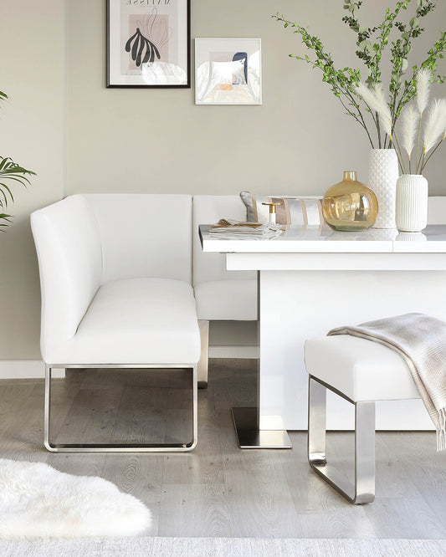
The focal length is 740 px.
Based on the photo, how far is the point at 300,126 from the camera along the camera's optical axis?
4.14m

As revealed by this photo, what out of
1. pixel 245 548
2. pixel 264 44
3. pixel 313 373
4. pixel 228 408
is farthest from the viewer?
pixel 264 44

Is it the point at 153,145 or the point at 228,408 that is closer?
the point at 228,408

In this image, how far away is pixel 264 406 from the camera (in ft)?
9.27

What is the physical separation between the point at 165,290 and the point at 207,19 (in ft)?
5.27

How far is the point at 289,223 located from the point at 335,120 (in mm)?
830

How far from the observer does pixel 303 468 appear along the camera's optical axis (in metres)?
2.53

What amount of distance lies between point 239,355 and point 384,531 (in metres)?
2.24

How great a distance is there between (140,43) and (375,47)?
1.65m

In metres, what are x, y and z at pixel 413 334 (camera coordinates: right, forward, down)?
(0.59, 2.26, 0.17)

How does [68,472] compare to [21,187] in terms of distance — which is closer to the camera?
[68,472]

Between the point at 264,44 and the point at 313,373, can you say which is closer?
the point at 313,373

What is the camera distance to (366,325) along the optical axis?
2.50m

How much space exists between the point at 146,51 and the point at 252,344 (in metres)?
1.73

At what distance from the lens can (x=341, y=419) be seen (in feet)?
9.31

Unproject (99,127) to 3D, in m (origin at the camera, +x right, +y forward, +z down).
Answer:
(-0.68, 4.10, -0.84)

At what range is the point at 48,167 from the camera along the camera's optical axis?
12.3 ft

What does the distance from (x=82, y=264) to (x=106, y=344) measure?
0.57m

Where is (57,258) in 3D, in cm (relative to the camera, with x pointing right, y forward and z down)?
(-60, 267, -7)

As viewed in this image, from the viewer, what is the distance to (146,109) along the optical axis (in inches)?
161

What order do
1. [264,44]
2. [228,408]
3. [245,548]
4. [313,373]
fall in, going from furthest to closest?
[264,44]
[228,408]
[313,373]
[245,548]

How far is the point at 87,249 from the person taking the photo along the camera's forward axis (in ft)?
11.1

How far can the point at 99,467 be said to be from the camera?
253 cm
